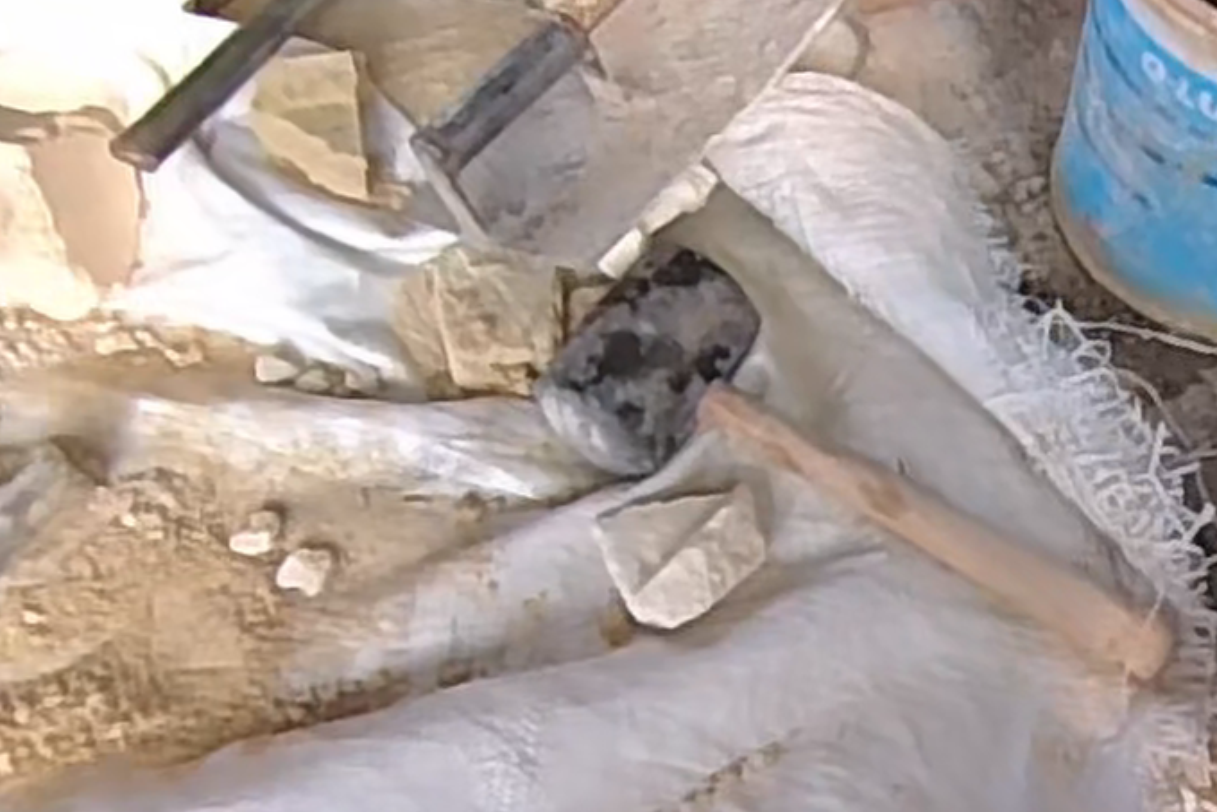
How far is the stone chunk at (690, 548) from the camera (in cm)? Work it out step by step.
Edge pixels: (612, 581), (763, 530)
Actual span parallel to the image plane ≈ 6.8 cm
Apparent span = √((763 − 612)² + (581 − 530)²) = 159 px
Focal length ≈ 1410 px
Depth = focal length × actual span ÷ apparent span = 1410 × 6.8 ÷ 159 = 60.3 cm
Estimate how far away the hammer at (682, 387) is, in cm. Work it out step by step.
Edge pixels: (628, 274), (1143, 684)
Actual span parallel to the image plane ≈ 28.8 cm
Apparent span = √((1143 − 628)² + (684 − 274)²) = 658 px
Depth = focal length × actual span ÷ apparent span = 1410 × 28.8 ÷ 658 = 61.7 cm
